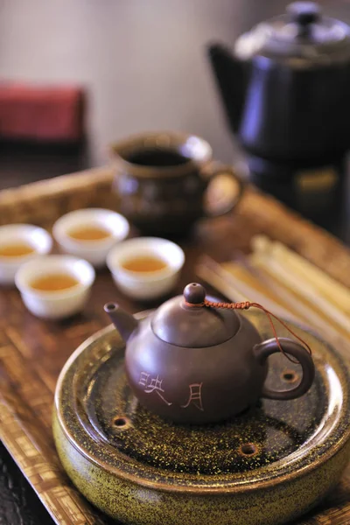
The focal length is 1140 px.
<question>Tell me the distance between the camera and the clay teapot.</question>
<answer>The clay teapot sits about 736 mm away.</answer>
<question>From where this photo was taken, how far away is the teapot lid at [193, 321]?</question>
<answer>It's 743 mm away.</answer>
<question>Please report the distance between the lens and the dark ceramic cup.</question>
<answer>Estimated at 1011 mm.</answer>
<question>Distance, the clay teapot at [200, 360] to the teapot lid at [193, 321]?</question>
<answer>Approximately 26 mm.</answer>
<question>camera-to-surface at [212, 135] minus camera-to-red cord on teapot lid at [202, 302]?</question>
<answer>Roughly 597 mm farther from the camera.</answer>
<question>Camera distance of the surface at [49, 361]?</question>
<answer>896 mm.</answer>
